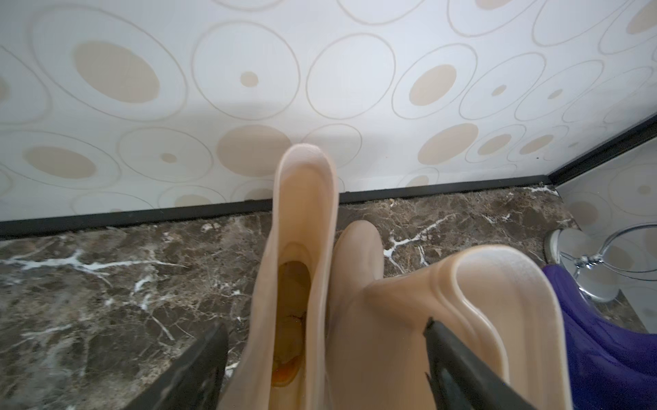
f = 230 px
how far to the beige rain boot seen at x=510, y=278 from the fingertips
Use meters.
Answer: It's 0.111 m.
